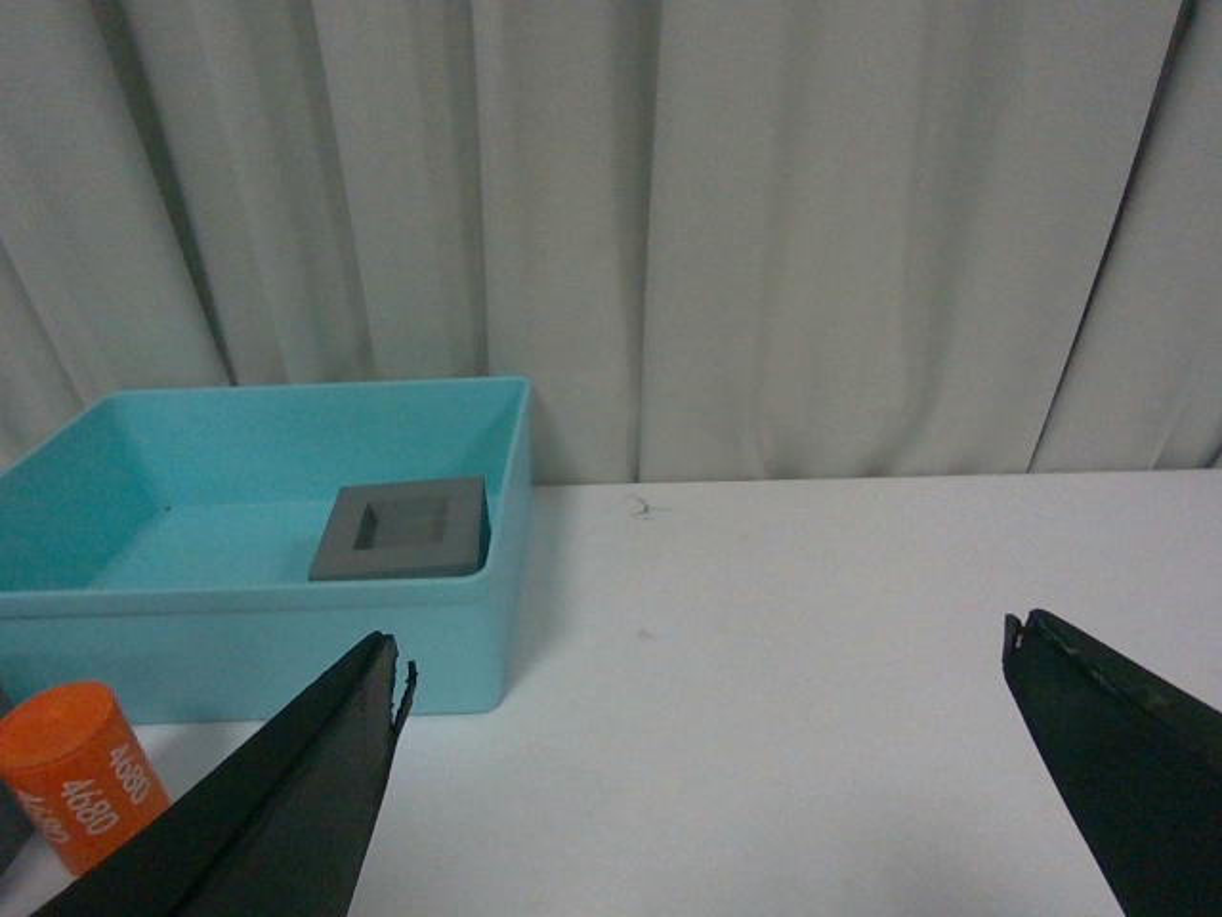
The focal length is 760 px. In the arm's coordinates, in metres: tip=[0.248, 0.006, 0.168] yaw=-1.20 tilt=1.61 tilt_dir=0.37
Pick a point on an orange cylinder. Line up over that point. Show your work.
Orange cylinder: pixel (73, 765)
Going straight down, the gripper lands: below the image
Offset right in the image: about -0.235 m
Offset up in the image: about 0.140 m
Image right, in the arm's axes = (cos(yaw), sin(yaw)) = (cos(-1.20), sin(-1.20)) = (0.362, -0.932)
Image up, in the arm's axes = (-sin(yaw), cos(yaw)) = (0.932, 0.362)
Move = offset right * image right + offset up * image up = -0.235 * (0.362, -0.932) + 0.140 * (0.932, 0.362) = (0.045, 0.270) m
Target = tip + move = (0.248, 0.006) + (0.045, 0.270) = (0.293, 0.276) m
Distance to move = sqrt(0.045^2 + 0.270^2) = 0.274 m
Lined up before moving (within 0.02 m)? 0.274 >= 0.02, so no
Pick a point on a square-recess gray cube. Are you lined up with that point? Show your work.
Square-recess gray cube: pixel (401, 530)
Going straight down, the gripper lands: below the image
Offset right in the image: about -0.139 m
Offset up in the image: about 0.306 m
Image right, in the arm's axes = (cos(yaw), sin(yaw)) = (cos(-1.20), sin(-1.20)) = (0.362, -0.932)
Image up, in the arm's axes = (-sin(yaw), cos(yaw)) = (0.932, 0.362)
Move = offset right * image right + offset up * image up = -0.139 * (0.362, -0.932) + 0.306 * (0.932, 0.362) = (0.235, 0.240) m
Target = tip + move = (0.248, 0.006) + (0.235, 0.240) = (0.483, 0.246) m
Distance to move = sqrt(0.235^2 + 0.240^2) = 0.336 m
Lined up (within 0.02 m)? 0.336 >= 0.02, so no
